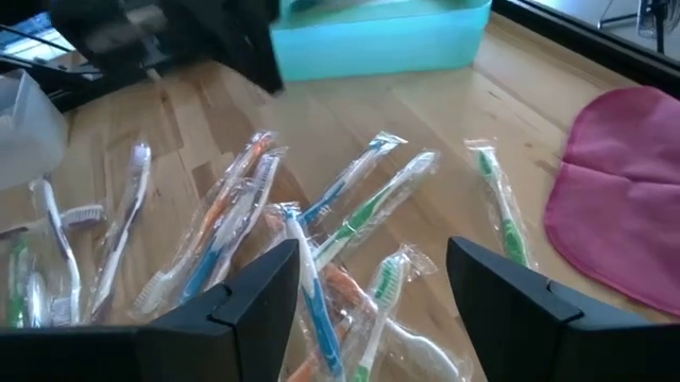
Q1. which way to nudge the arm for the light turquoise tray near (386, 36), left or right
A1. Confirmed: right.

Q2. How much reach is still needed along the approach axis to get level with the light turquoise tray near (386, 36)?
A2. It's 11.1 in.

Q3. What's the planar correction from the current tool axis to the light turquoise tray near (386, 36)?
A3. Move the gripper 1.1 in to the right and 3.1 in up.

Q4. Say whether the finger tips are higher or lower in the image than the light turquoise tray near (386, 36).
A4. In the image, the finger tips appear lower than the light turquoise tray near (386, 36).

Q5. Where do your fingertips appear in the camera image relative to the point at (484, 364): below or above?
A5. In the camera image, the fingertips are above the point at (484, 364).

